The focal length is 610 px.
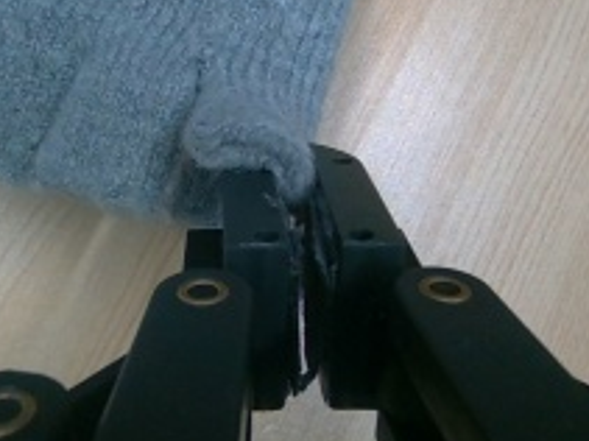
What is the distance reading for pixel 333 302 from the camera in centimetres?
8.5

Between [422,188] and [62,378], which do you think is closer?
[62,378]

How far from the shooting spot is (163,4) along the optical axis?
0.414ft

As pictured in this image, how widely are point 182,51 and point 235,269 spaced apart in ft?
0.169

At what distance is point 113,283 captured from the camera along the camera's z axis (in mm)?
127

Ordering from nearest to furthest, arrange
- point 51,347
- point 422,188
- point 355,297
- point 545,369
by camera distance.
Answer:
point 545,369
point 355,297
point 51,347
point 422,188

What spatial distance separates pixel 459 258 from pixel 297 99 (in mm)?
59

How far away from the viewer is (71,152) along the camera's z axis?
0.380 feet

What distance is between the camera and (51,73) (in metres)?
0.119

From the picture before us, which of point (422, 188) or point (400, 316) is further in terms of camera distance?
point (422, 188)

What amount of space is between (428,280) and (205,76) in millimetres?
57

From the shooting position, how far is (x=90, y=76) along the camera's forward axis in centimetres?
11.9

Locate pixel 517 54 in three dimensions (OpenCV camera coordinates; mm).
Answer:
(57, -43, 159)

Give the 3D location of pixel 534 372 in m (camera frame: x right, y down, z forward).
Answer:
(0.024, 0.015, 0.064)

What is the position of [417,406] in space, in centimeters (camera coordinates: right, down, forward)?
(1.5, 2.4, 7.9)

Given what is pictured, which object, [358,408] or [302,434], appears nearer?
[358,408]

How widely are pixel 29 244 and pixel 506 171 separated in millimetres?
114

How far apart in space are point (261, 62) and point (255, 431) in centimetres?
7.8

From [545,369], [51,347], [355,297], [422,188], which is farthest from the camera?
[422,188]

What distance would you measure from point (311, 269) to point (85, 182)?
1.90 inches

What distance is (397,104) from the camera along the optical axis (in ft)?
0.488

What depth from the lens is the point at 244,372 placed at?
0.210 feet

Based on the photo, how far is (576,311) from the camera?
6.21 inches
